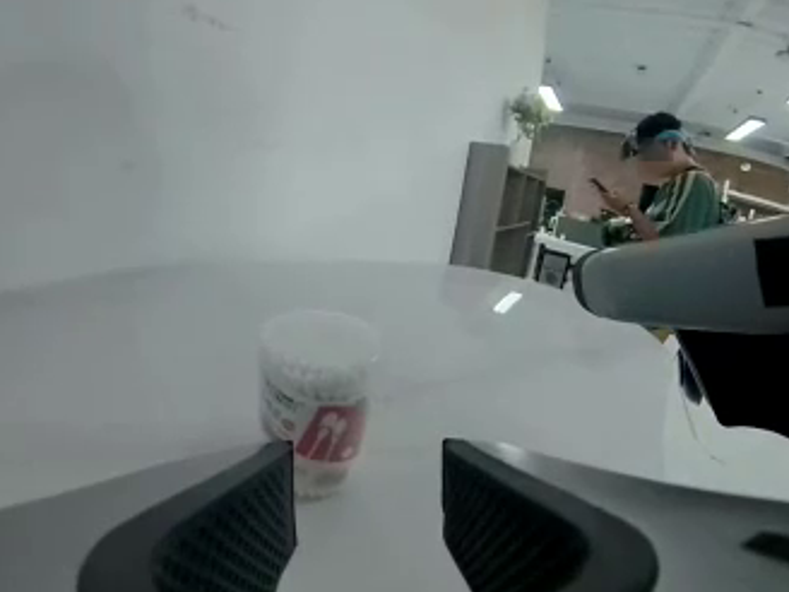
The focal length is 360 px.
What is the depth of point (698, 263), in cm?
8.7
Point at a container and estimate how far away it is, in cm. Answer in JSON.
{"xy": [318, 400], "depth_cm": 13.7}
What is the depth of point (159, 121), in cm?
36.3
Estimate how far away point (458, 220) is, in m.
1.132
